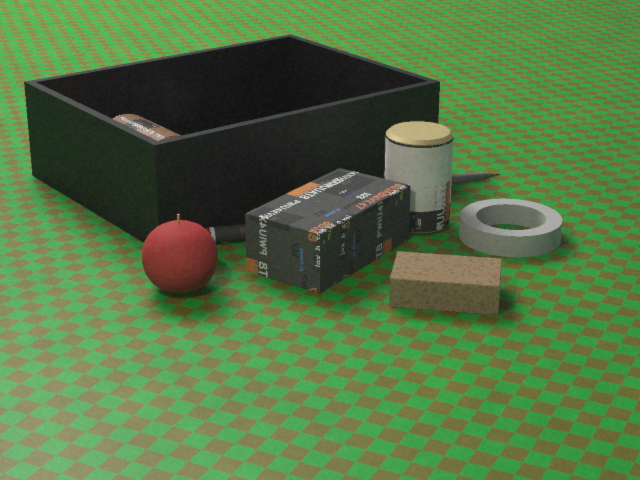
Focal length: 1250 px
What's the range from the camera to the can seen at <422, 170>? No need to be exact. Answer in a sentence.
The can seen at <422, 170> has a depth from the camera of 134 centimeters.

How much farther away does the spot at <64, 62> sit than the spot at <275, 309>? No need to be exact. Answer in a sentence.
The camera's distance to the spot at <64, 62> is greater than its distance to the spot at <275, 309> by 84 centimeters.

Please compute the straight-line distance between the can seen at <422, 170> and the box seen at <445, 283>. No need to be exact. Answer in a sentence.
The actual distance between the can seen at <422, 170> and the box seen at <445, 283> is close to 19 centimeters.

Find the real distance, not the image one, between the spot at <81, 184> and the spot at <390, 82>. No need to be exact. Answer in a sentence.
The distance of the spot at <81, 184> from the spot at <390, 82> is about 41 centimeters.

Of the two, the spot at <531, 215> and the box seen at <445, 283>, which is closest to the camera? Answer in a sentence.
Weighing the spot at <531, 215> against the box seen at <445, 283> for camera distance, the nearer is the box seen at <445, 283>.

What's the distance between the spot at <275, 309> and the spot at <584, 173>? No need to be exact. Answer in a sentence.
The real-world distance between the spot at <275, 309> and the spot at <584, 173> is approximately 54 centimeters.

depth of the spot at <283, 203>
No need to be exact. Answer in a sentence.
Along the camera's viewing axis, the spot at <283, 203> is 129 centimeters out.

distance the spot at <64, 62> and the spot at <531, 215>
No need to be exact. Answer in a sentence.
The segment joining the spot at <64, 62> and the spot at <531, 215> has a length of 96 centimeters.

